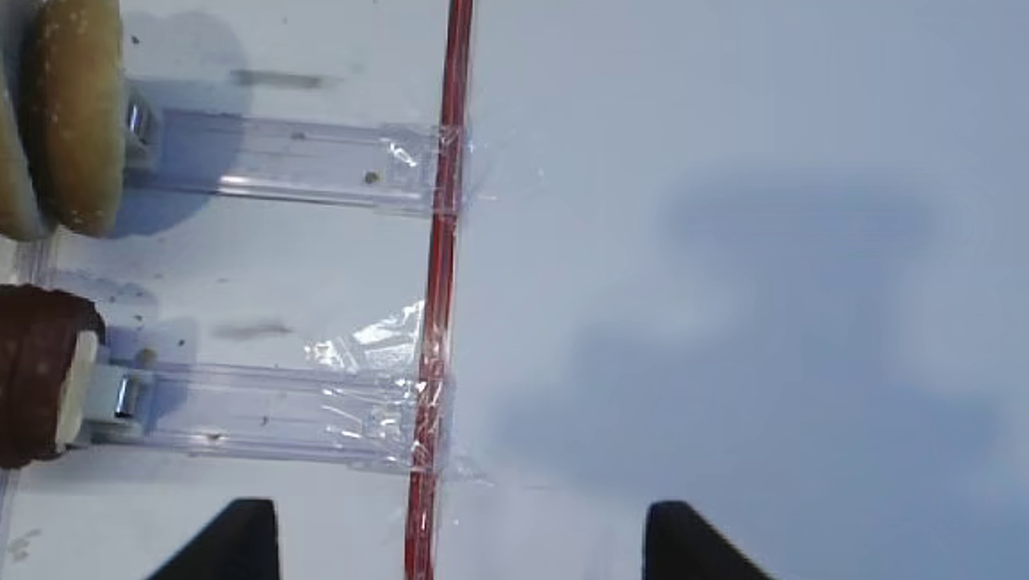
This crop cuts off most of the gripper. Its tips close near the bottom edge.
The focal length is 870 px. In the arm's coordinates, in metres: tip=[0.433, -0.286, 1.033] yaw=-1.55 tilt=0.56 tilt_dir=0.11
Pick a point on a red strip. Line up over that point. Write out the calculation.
Red strip: pixel (455, 75)
Going straight down, the gripper lands at: (486, 511)
Error right in the picture ~ -0.014 m
Error up in the picture ~ 0.186 m
Picture right, in the arm's axes = (cos(yaw), sin(yaw)) = (cos(-1.55), sin(-1.55)) = (0.021, -1.000)
Picture up, in the arm's axes = (-sin(yaw), cos(yaw)) = (1.000, 0.021)
Move = error right * picture right + error up * picture up = -0.014 * (0.021, -1.000) + 0.186 * (1.000, 0.021) = (0.186, 0.018) m
Target = tip + move = (0.433, -0.286) + (0.186, 0.018) = (0.619, -0.268) m
Distance to move = sqrt(0.186**2 + 0.018**2) = 0.187 m
Lined up before the move (within 0.02 m)? 0.187 >= 0.02, so no
